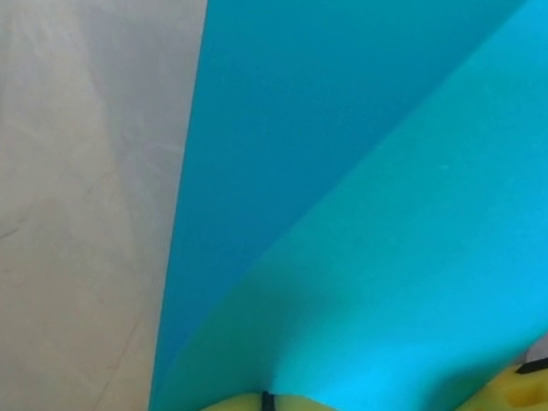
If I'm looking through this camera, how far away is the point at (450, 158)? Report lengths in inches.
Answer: 4.2
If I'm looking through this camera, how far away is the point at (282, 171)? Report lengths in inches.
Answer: 3.3
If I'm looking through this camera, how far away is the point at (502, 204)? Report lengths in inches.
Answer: 4.8
